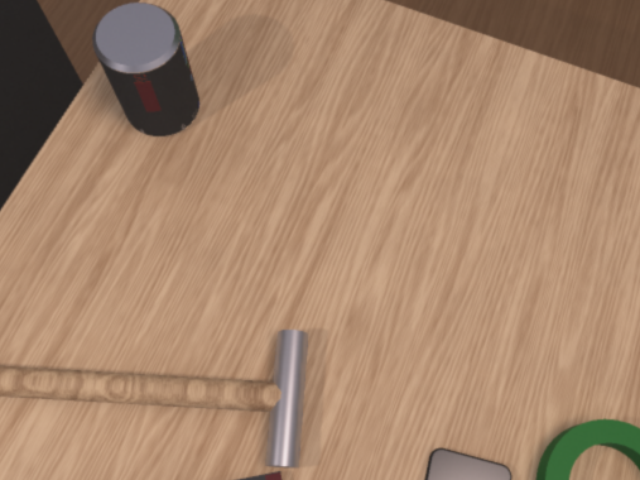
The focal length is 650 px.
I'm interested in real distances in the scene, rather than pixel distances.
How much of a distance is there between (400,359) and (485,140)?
0.796 feet

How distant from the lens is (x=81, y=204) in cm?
62.2

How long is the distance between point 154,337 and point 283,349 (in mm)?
118

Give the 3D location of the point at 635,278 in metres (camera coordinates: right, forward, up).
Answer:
(0.297, 0.598, -0.036)

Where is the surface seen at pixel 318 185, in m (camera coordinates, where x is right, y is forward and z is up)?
(-0.001, 0.632, 0.053)

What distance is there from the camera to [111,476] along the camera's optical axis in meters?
0.530

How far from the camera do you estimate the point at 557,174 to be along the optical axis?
0.639 metres

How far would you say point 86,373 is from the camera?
54.1cm

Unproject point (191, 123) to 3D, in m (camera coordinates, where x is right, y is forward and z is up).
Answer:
(-0.127, 0.651, 0.116)

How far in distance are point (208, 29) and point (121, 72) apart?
17.6 centimetres

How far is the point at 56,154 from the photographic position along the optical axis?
2.106 ft

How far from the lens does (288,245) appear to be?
0.608 meters

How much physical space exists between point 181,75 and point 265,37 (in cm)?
14.6

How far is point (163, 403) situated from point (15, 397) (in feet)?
0.400

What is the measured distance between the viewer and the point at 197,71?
0.681m

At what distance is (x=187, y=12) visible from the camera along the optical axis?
710 mm

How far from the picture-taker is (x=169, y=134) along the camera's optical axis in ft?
2.114
